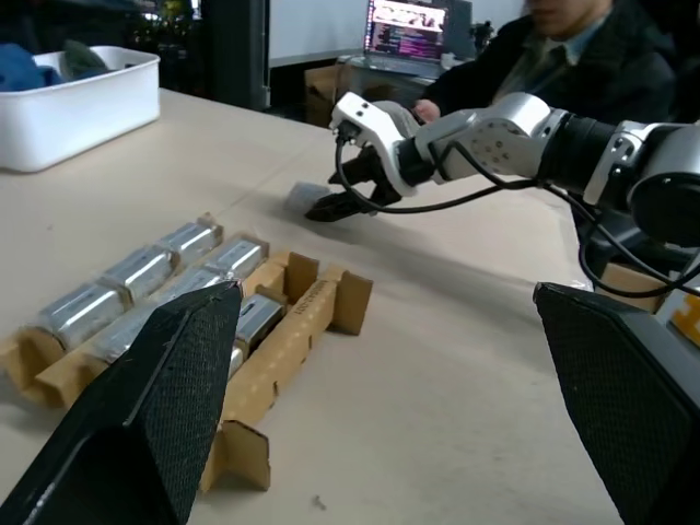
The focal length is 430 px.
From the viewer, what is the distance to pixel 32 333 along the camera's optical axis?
0.249m

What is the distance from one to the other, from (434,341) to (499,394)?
5.9 cm

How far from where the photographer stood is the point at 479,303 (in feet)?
1.209

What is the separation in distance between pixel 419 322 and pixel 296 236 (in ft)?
0.507

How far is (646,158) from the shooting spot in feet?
1.012

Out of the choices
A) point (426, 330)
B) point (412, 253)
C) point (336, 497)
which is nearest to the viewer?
point (336, 497)

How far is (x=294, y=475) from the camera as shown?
0.726 ft

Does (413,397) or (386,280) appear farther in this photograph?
(386,280)

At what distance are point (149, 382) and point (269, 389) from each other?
197 mm

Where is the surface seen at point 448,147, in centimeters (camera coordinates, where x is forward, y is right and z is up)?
(38.0, 8.8, 10.4)

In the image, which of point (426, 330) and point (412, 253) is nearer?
point (426, 330)

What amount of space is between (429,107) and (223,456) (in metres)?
0.909

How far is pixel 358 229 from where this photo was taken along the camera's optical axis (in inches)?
17.73

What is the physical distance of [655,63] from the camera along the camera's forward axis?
0.832 metres

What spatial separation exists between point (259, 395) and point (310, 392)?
4.0 cm

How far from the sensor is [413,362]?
301mm

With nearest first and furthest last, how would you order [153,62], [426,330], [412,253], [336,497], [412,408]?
[336,497]
[412,408]
[426,330]
[412,253]
[153,62]

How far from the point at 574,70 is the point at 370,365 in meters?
0.898

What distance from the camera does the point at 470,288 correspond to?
38.6 centimetres

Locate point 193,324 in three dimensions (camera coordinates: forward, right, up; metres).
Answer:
(0.075, -0.027, -0.010)

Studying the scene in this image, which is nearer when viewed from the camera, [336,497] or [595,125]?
[336,497]

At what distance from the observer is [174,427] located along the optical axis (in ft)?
0.219

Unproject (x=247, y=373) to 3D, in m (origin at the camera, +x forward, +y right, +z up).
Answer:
(0.241, -0.057, -0.061)
